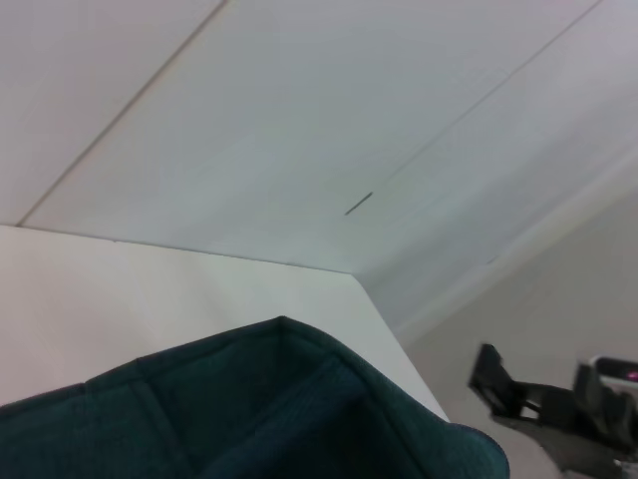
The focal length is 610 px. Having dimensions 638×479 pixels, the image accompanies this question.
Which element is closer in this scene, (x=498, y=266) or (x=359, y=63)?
(x=359, y=63)

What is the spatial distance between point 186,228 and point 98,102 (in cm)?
20.4

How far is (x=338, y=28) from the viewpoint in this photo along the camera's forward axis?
0.434 m

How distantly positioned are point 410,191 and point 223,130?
34.7 centimetres

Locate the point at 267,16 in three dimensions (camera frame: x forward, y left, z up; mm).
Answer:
(391, 29, 144)

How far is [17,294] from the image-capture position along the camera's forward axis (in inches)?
16.26

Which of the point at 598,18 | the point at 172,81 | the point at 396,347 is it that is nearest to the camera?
the point at 172,81

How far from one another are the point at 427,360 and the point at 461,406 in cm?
13.3

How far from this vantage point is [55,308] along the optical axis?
0.432 m

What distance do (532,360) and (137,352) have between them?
1177 millimetres

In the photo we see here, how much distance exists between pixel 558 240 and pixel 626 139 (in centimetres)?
45.8

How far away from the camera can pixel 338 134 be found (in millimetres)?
558

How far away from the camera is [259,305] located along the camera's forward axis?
66.8 cm

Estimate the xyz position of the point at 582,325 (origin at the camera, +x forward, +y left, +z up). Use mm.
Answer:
(1396, -614, -191)

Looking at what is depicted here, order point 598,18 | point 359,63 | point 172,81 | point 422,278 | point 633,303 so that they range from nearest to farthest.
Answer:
point 172,81
point 359,63
point 598,18
point 422,278
point 633,303

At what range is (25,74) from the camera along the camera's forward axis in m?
0.342

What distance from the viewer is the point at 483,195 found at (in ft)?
2.983

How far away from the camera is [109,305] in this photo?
1.565 feet

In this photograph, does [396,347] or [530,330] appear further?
[530,330]

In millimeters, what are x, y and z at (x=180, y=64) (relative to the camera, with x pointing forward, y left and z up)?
(392, 85, 114)

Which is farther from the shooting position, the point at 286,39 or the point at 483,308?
the point at 483,308

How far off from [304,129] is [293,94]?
53 mm

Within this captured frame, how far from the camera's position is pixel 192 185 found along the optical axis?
1.695ft
